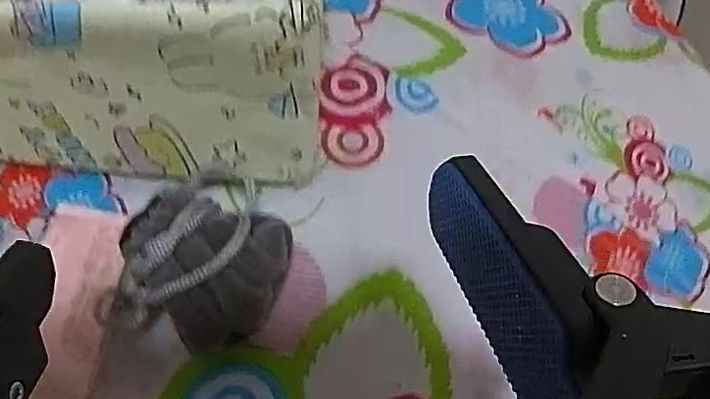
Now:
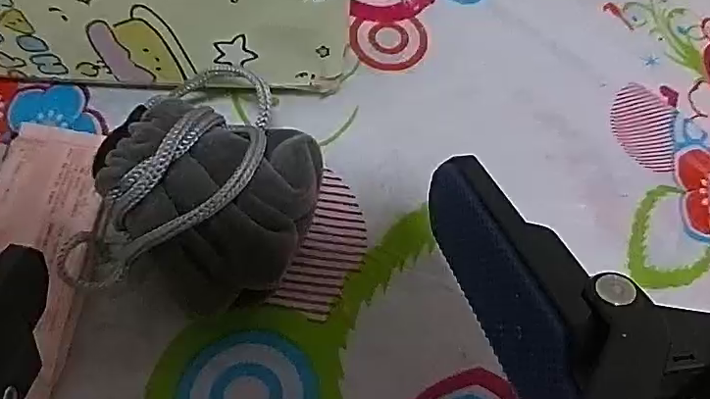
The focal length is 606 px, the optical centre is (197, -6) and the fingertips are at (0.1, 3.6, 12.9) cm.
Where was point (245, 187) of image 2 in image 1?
[235, 255]
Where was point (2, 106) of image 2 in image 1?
[39, 188]
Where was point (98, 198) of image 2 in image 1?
[122, 262]
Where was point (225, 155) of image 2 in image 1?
[220, 233]
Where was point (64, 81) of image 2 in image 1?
[91, 170]
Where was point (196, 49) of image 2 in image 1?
[199, 150]
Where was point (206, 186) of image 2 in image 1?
[206, 254]
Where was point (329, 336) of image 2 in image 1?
[296, 368]
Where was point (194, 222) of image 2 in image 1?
[197, 280]
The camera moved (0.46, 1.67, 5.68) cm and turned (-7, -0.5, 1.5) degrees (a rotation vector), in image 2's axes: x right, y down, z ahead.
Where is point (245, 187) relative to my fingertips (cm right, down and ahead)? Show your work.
In image 1: (235, 255)
Lens distortion: too large to triangulate
Depth by eye: about 14.0 cm
Right of the camera: about 1.2 cm
Down from the camera: about 4.6 cm
From the fingertips = (right, down, depth) - fingertips = (1.2, 4.6, 14.0) - (0.1, 3.6, 12.9) = (1.1, 1.0, 1.1) cm
Is that point where the fingertips would close? maybe
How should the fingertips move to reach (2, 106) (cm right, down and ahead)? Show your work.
In image 1: (39, 188)
Lens distortion: large, but it mostly cancels out here
Without the rotation = (39, 188) rotated by (7, 0.5, -1.5) degrees = (53, 113)
Parallax in x = 53 - 2 = 51 px
Pixels from centre = 53 - 197 = -144 px
Depth = (focal length * move right - pixels from centre * move ahead) / parallax = (606 * 0.46 - (-144) * 5.68) / 51 = (278.76 - (-817.92)) / 51 = 1096.68 / 51 = 21.5 cm
Right of the camera: about -7.3 cm
Down from the camera: about 4.2 cm
From the fingertips = (right, down, depth) - fingertips = (-7.3, 4.2, 21.5) - (0.1, 3.6, 12.9) = (-7.4, 0.6, 8.6) cm
Is that point where the fingertips would close? no
